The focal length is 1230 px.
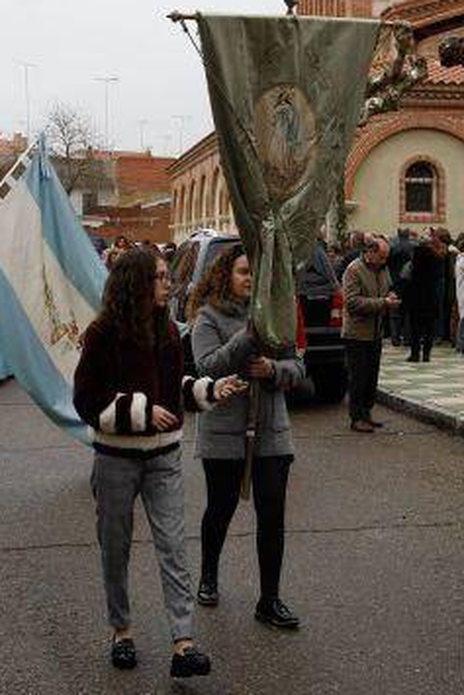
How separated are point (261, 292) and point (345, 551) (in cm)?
231

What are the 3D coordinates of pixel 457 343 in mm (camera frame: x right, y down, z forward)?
(3384, -59, 18429)

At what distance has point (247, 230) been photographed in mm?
5454

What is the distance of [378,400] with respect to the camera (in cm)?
1407

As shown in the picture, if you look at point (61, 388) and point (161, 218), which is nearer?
point (61, 388)

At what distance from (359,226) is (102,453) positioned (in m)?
24.5

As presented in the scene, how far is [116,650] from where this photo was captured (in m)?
5.11

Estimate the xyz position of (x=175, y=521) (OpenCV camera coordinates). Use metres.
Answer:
(-0.23, 0.71, 5.06)

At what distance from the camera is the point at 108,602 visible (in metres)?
5.15

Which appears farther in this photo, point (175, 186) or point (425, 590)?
point (175, 186)

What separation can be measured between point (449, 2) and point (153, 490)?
31.8 meters

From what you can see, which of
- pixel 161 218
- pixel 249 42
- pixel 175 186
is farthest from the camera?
pixel 161 218

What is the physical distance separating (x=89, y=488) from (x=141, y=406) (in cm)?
416

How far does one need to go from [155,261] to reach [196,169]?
149 ft

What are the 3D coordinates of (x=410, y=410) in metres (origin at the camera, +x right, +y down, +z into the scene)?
(1.86, 0.65, 12.88)

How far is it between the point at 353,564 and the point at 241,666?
1743 mm

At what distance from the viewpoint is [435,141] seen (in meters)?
29.3

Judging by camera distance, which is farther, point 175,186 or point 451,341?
point 175,186

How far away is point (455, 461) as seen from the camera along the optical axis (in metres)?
10.1

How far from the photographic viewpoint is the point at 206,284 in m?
5.85

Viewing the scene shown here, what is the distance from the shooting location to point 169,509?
200 inches

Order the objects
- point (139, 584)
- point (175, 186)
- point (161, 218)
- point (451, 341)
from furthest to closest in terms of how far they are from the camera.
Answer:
point (161, 218) > point (175, 186) > point (451, 341) > point (139, 584)

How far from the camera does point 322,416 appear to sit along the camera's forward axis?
41.8ft
